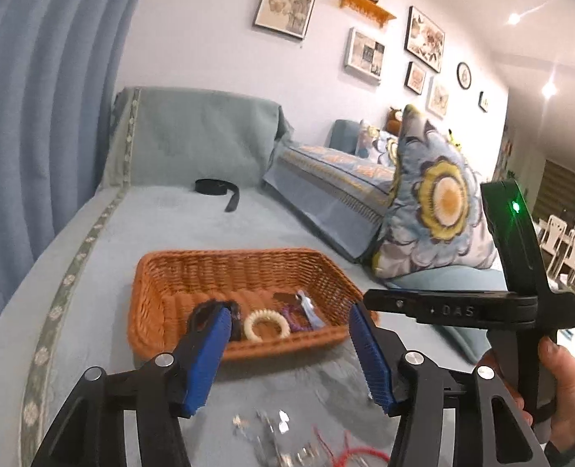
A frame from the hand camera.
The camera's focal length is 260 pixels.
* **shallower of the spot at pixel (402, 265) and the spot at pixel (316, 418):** the spot at pixel (316, 418)
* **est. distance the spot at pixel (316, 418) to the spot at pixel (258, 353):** 3.7 in
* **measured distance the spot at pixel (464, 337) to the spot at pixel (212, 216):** 26.5 in
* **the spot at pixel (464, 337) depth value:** 14.0 in
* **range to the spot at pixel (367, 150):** 49.7 in
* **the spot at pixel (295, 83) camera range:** 49.0 in
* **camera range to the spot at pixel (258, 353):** 8.6 in
